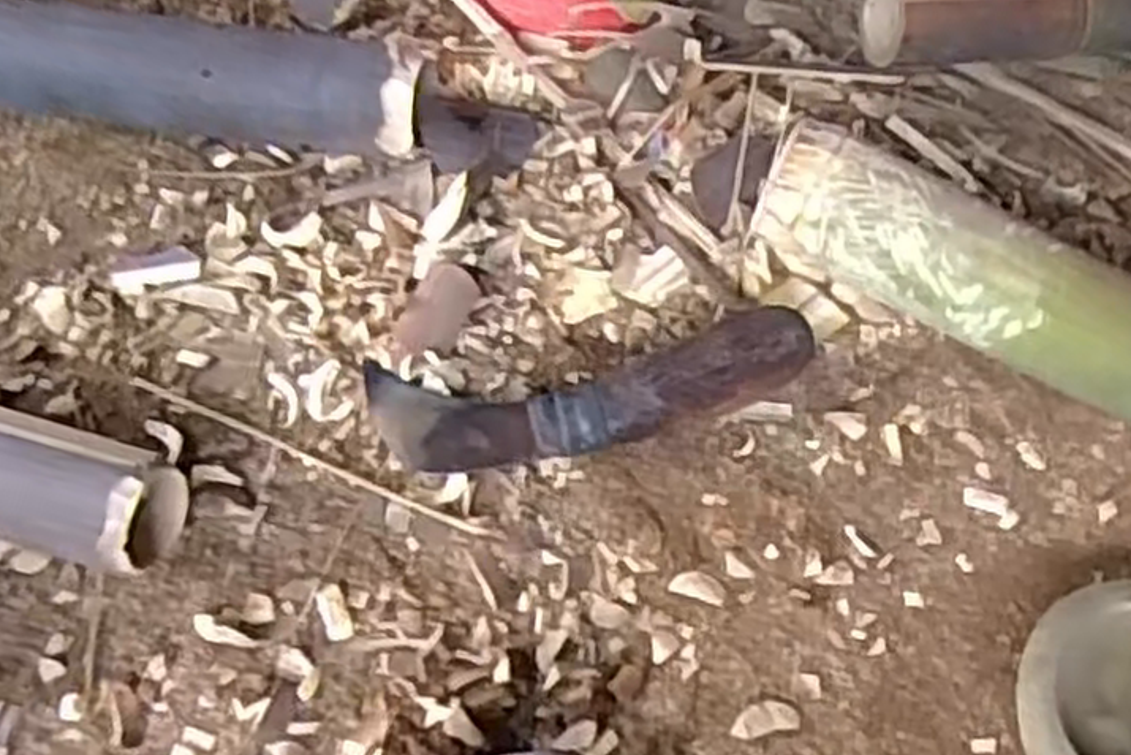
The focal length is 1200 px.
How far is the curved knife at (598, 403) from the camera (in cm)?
58.3
